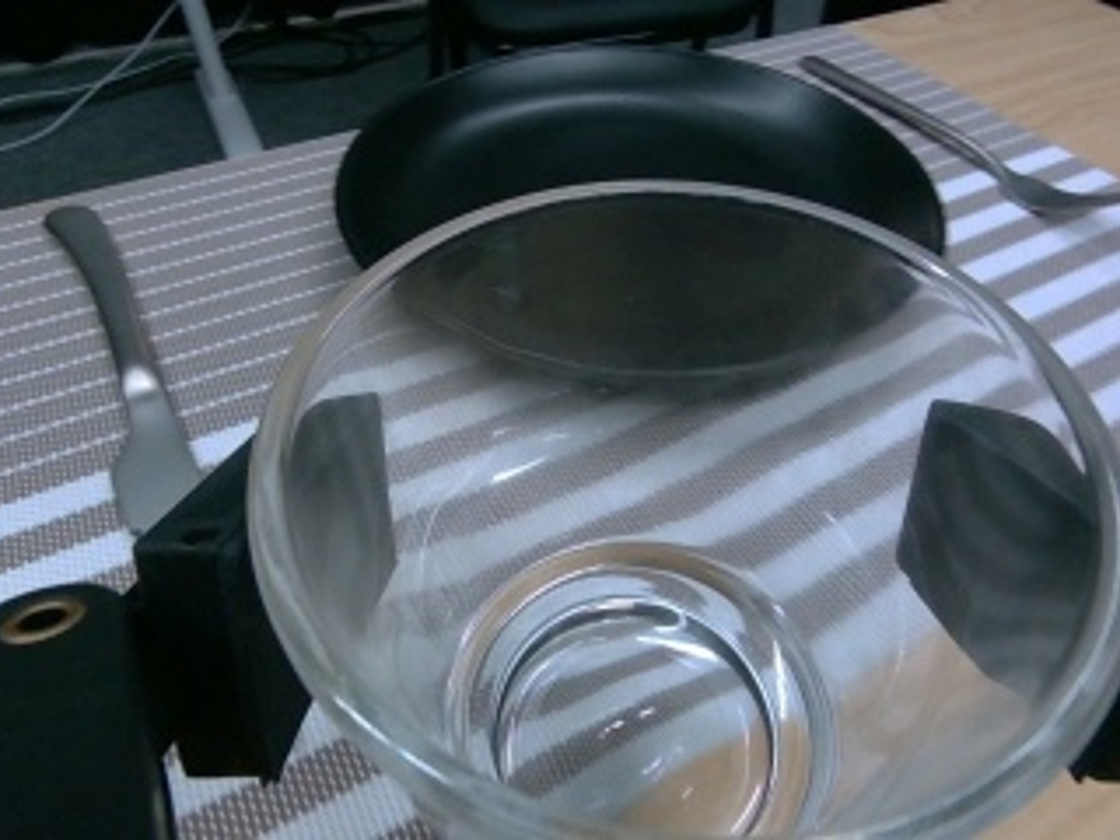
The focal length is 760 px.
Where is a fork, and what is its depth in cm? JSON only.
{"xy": [1027, 190], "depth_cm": 32.0}
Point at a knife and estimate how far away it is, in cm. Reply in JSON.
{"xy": [159, 474], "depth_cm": 20.7}
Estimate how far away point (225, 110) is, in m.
1.436
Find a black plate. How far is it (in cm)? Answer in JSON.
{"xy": [579, 113], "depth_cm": 32.7}
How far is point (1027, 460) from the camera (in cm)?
8.3
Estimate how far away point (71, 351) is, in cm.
24.4
